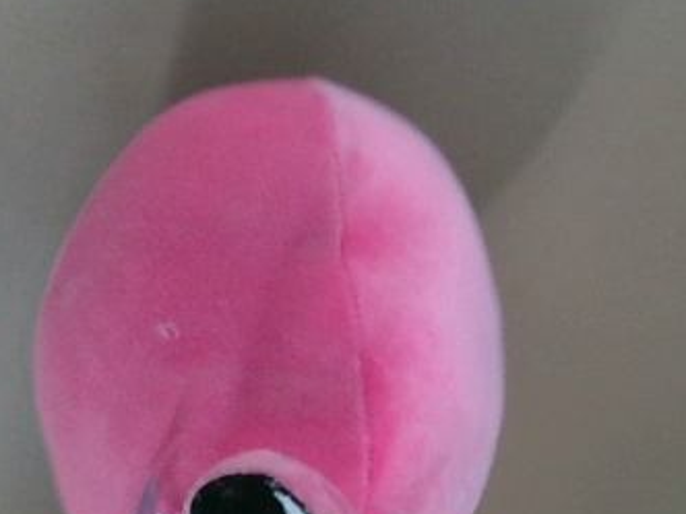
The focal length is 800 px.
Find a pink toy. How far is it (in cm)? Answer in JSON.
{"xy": [269, 333], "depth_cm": 18.3}
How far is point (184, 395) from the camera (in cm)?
18.4
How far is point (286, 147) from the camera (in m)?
0.193
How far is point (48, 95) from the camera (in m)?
0.319
